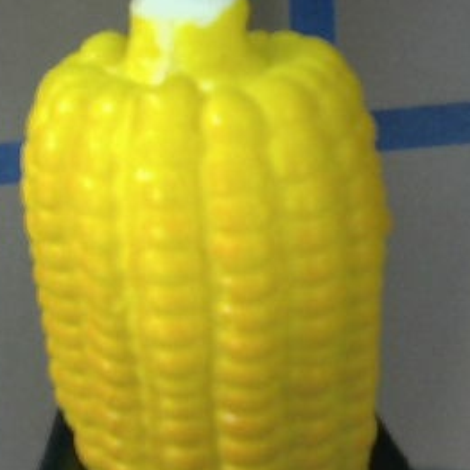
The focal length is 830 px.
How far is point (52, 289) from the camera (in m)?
0.117
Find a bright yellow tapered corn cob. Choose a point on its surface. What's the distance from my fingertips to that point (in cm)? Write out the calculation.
Where the fingertips would meet: pixel (210, 431), depth: about 16.0 cm
Bright yellow tapered corn cob: pixel (203, 191), depth: about 10.5 cm
Ahead = object depth - fingertip depth = 10.5 - 16.0 = -5.5 cm
Right of the fingertips: about -0.5 cm
Down from the fingertips: about -5.0 cm
Straight-line distance = sqrt(ahead^2 + right^2 + down^2) = sqrt((-5.5)^2 + (-0.5)^2 + (-5.0)^2) = 7.4 cm
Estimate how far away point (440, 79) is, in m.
0.188
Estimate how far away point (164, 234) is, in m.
0.104
